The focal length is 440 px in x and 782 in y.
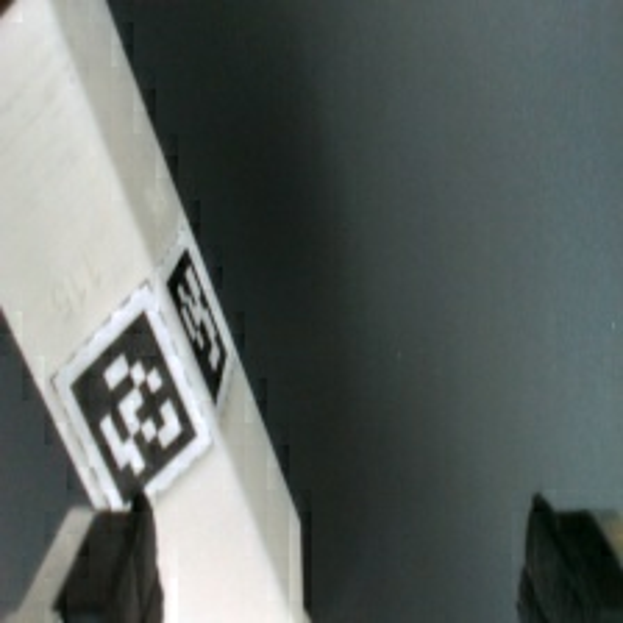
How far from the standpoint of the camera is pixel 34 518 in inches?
5.38

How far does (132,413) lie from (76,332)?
1.5cm

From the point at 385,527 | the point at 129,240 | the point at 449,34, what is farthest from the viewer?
the point at 385,527

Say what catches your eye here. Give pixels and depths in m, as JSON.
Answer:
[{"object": "leg", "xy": [154, 390], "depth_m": 0.098}]

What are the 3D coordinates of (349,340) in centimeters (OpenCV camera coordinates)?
(1.0, 0.6, 13.3)

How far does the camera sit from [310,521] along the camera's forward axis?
14.2cm

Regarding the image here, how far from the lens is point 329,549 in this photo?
5.69 inches

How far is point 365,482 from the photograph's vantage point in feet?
0.46

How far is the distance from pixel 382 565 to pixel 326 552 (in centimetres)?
1.9

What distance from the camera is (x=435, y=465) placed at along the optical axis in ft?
0.47

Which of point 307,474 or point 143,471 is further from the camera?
point 307,474

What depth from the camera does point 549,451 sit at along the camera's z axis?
14.3 cm

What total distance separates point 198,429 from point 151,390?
0.038ft

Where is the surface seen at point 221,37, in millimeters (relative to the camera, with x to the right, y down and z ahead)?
(-25, -40, 116)

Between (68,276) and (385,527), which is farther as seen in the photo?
(385,527)

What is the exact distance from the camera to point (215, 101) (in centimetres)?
11.9

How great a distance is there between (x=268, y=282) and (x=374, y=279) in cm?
3.1

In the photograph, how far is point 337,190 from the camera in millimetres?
125
